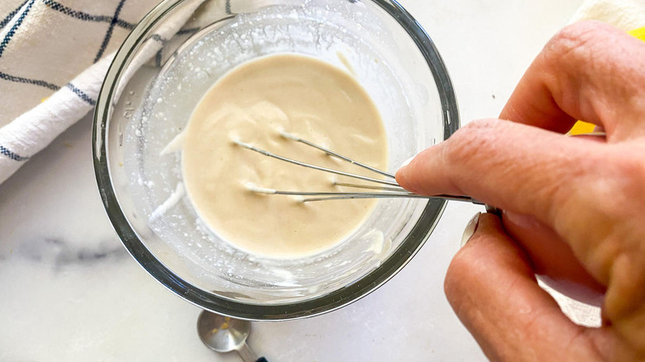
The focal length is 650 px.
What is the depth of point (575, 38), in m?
0.161
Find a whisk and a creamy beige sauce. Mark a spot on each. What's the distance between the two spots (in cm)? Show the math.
Whisk: pixel (325, 196), depth ≈ 22.8 cm
Creamy beige sauce: pixel (260, 126), depth ≈ 23.5 cm
Gap across the image ≈ 3.4 cm
Depth gap = 23.5 − 22.8 = 0.7 cm
Distance = √(gap across the image² + depth gap²) = √(3.4² + 0.7²) = 3.5 cm
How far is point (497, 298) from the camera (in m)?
0.154
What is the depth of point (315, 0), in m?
0.230
